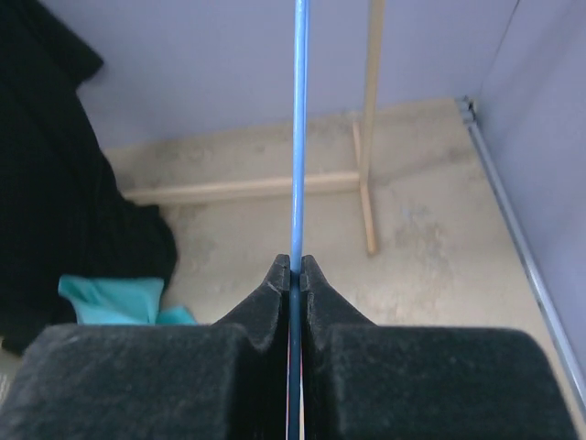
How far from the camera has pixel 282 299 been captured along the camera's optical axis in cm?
9.8

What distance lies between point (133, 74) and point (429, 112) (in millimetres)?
564

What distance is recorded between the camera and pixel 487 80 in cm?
69.3

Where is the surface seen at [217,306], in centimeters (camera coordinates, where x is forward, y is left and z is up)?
(57.9, 13.2, -13.2)

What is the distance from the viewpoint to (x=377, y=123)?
2.356 feet

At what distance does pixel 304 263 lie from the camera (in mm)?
132

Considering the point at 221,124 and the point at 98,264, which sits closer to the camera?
the point at 98,264

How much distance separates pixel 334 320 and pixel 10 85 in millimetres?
597

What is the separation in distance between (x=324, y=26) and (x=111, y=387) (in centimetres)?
64.9

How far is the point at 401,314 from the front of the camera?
539 mm

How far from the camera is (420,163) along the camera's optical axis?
2.168 feet

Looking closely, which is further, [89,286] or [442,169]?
[442,169]

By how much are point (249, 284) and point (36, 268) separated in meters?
0.317

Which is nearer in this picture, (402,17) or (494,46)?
(402,17)

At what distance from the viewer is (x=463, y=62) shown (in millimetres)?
666

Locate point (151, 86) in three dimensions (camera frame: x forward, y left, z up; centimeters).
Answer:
(65.8, 27.3, 25.5)

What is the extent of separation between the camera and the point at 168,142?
2.499 ft
